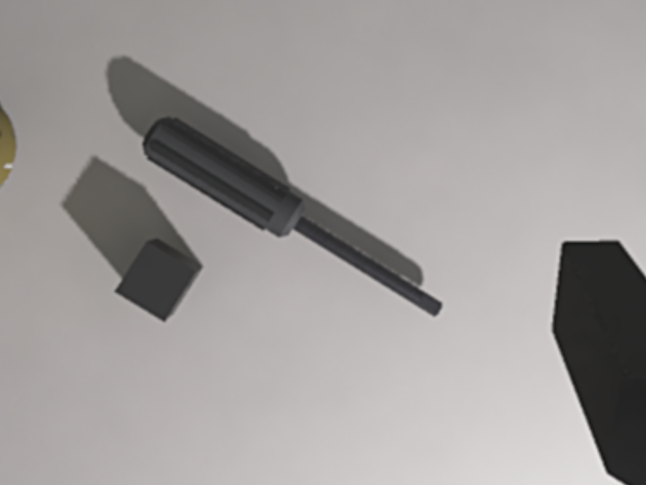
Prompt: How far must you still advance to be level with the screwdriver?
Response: Roughly 7.9in ahead of the tips.

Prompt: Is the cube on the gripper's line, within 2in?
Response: No

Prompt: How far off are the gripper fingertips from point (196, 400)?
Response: Distance is 10.2in.

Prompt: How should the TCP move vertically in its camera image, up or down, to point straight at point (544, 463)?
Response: It has to go down to point at point (544, 463).

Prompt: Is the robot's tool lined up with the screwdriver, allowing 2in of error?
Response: No

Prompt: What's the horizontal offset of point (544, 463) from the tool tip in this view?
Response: Probably 3.8in to the right.

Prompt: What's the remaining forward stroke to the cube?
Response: Around 7.1in to go.

